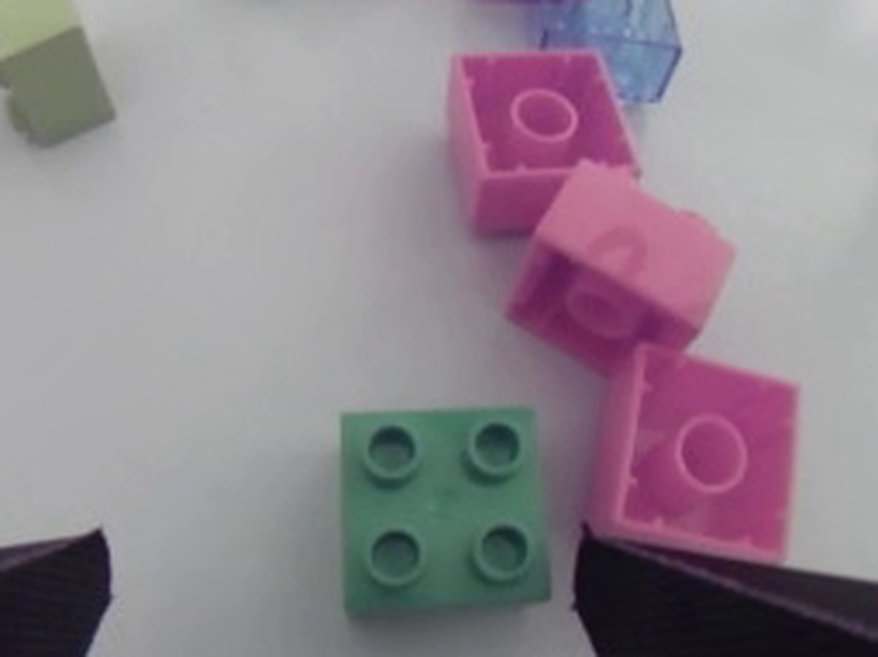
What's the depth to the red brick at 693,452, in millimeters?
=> 122 millimeters
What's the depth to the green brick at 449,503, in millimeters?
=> 116 millimeters
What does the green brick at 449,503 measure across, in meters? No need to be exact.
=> 0.03 meters
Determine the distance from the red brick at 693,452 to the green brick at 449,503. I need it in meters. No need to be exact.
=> 0.04 meters
